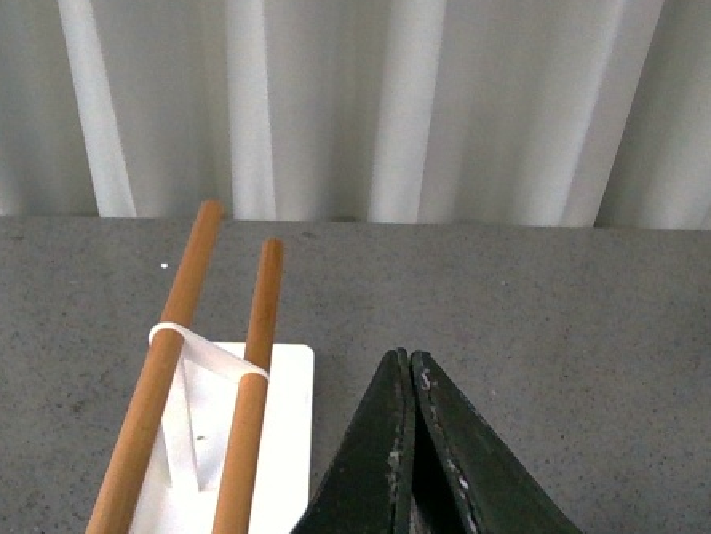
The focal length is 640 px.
How far is the spot at pixel <454, 258> from me, looking through this camera (centimeters)? Return JSON.

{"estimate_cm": 62.2}

At which pixel can you see the desktop, and how far away, in centimeters? Return JSON.

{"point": [660, 376], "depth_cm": 50.9}

which is deeper the spot at pixel <545, 448> or the spot at pixel <619, 178>
Return JSON.

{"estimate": "spot at pixel <619, 178>"}

